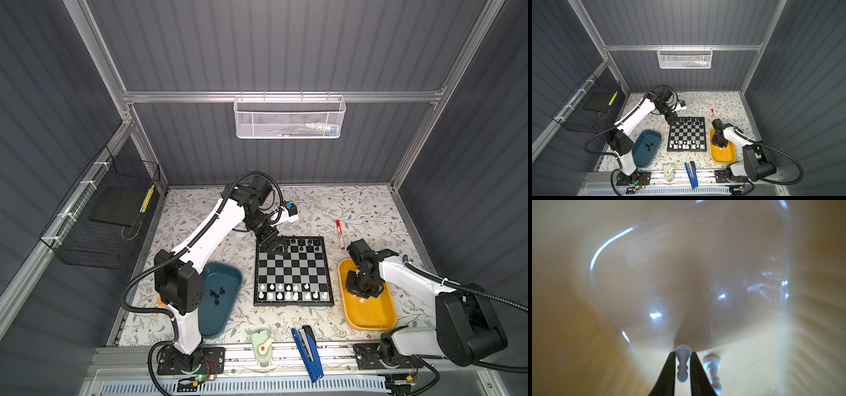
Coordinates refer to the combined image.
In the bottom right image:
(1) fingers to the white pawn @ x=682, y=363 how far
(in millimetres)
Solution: 9
